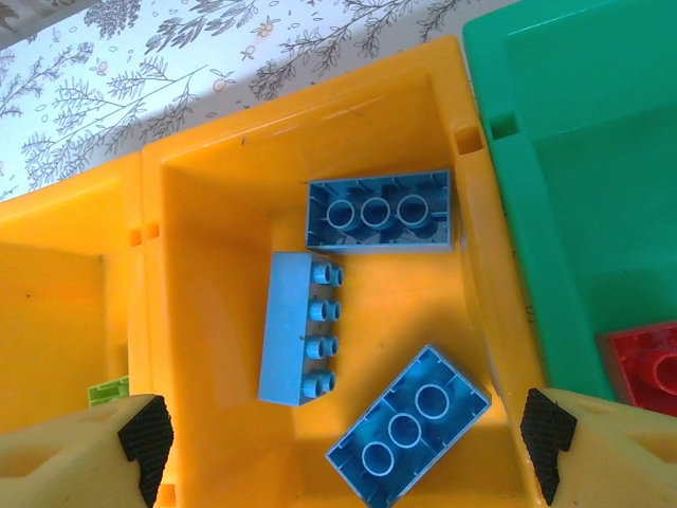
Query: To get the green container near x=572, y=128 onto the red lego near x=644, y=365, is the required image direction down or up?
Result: Down.
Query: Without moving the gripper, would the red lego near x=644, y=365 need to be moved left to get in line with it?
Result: Yes.
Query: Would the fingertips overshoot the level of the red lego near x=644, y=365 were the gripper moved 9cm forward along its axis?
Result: Yes.
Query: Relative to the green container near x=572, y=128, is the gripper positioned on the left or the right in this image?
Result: Left.
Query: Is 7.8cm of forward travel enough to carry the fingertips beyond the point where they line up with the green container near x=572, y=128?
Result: No.
